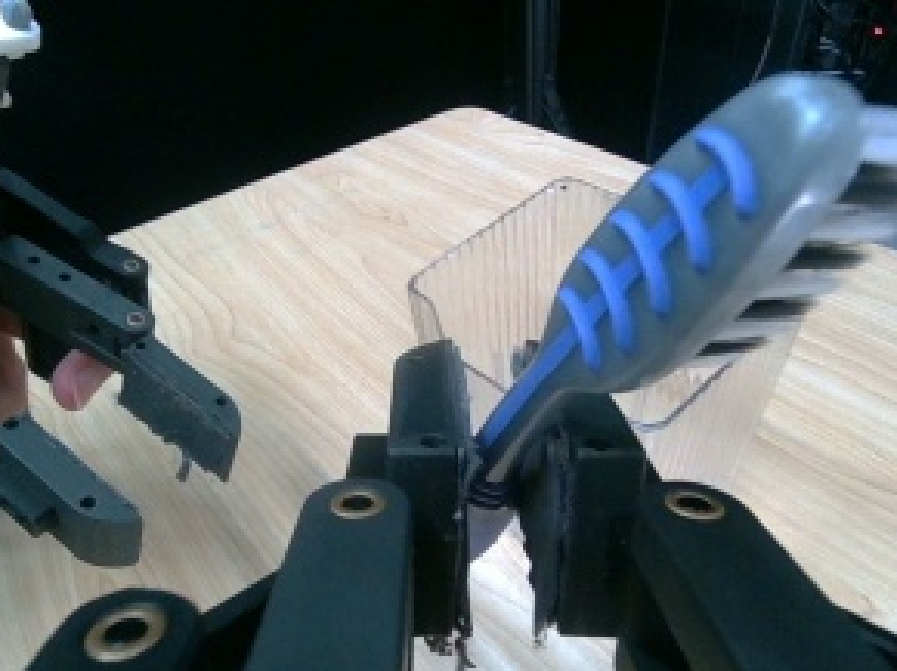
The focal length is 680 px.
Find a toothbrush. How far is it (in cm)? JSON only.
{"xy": [784, 183], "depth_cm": 5.0}
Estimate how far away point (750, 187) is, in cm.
5.2
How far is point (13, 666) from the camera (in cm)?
25.9
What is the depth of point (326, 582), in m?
0.059
